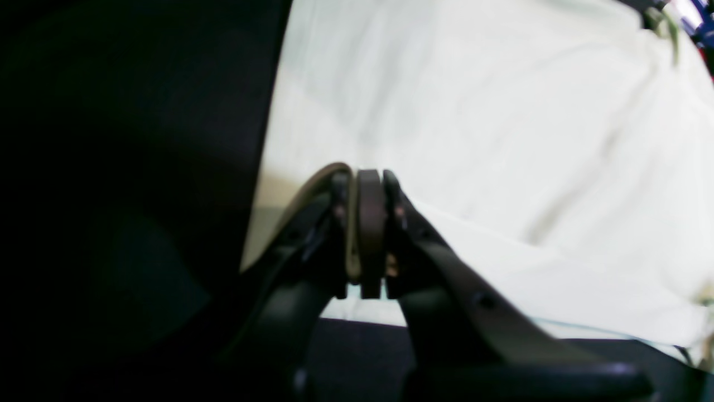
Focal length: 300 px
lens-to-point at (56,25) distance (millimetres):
168
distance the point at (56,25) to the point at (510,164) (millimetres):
315
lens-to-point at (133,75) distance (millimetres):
175
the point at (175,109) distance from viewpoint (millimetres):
178
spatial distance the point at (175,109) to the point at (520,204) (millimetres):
255
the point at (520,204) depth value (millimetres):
247
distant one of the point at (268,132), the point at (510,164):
point at (510,164)
